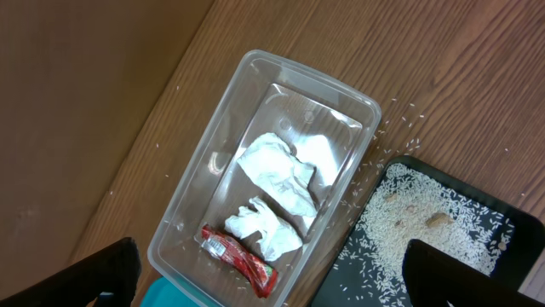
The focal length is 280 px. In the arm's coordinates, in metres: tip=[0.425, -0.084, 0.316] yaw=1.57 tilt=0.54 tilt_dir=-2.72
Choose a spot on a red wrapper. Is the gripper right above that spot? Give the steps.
Red wrapper: at (220, 244)
Spot straight below the gripper: (323, 190)
Error right in the image ≈ -0.155 m
Error up in the image ≈ -0.084 m
Image right, in the arm's axes = (cos(yaw), sin(yaw)) = (cos(1.57), sin(1.57)) = (0.001, 1.000)
Image up, in the arm's axes = (-sin(yaw), cos(yaw)) = (-1.000, 0.001)
Move = error right × image right + error up × image up = -0.155 × (0.001, 1.000) + (-0.084) × (-1.000, 0.001) = (0.084, -0.155) m
Target = tip + move = (0.425, -0.084) + (0.084, -0.155) = (0.509, -0.239) m
Length of the move = √(0.084² + (-0.155)²) = 0.176 m
Lined up (within 0.02 m)? 0.176 ≥ 0.02, so no
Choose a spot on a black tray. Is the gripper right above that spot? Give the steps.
Black tray: at (517, 259)
Spot straight below the gripper: (323, 190)
Error right in the image ≈ 0.230 m
Error up in the image ≈ -0.077 m
Image right, in the arm's axes = (cos(yaw), sin(yaw)) = (cos(1.57), sin(1.57)) = (0.001, 1.000)
Image up, in the arm's axes = (-sin(yaw), cos(yaw)) = (-1.000, 0.001)
Move = error right × image right + error up × image up = 0.230 × (0.001, 1.000) + (-0.077) × (-1.000, 0.001) = (0.077, 0.230) m
Target = tip + move = (0.425, -0.084) + (0.077, 0.230) = (0.502, 0.146) m
Length of the move = √(0.077² + 0.230²) = 0.243 m
Lined up (within 0.02 m)? 0.243 ≥ 0.02, so no
